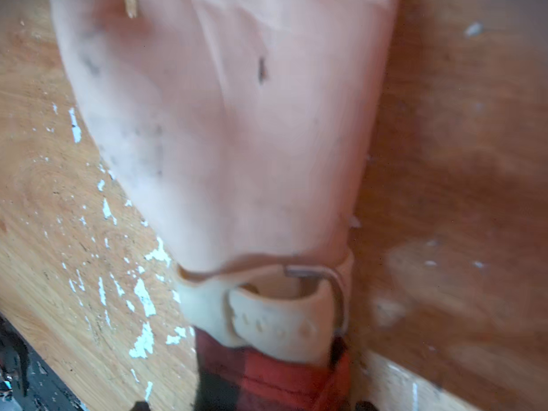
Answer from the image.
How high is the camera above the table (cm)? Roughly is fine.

about 11cm

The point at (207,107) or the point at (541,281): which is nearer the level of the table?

the point at (541,281)

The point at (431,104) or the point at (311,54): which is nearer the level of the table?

the point at (431,104)

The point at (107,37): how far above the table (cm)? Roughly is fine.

about 7cm

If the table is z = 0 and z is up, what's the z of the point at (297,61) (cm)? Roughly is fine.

about 4cm

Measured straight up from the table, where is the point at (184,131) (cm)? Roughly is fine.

about 6cm

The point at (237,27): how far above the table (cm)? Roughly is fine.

about 5cm

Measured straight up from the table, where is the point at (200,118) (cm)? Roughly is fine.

about 6cm

